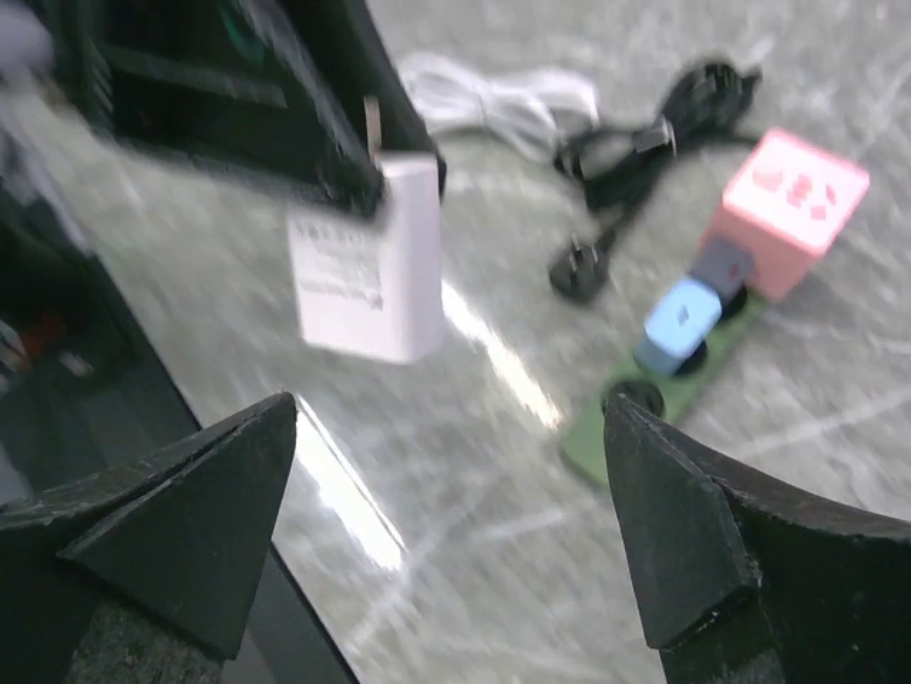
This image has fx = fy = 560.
If this photo were flipped top-to-bottom, which side of the green power strip seen at (584,441) would the white adapter seen at (367,278) be on: right or left?
Left
Counting the green power strip seen at (584,441) and the white adapter seen at (367,278), how many lie further right in the image than the white adapter seen at (367,278): none or one?
One
With scissors working down from the picture's top, which of the green power strip seen at (584,441) or the white adapter seen at (367,278) do they reach first?
The white adapter
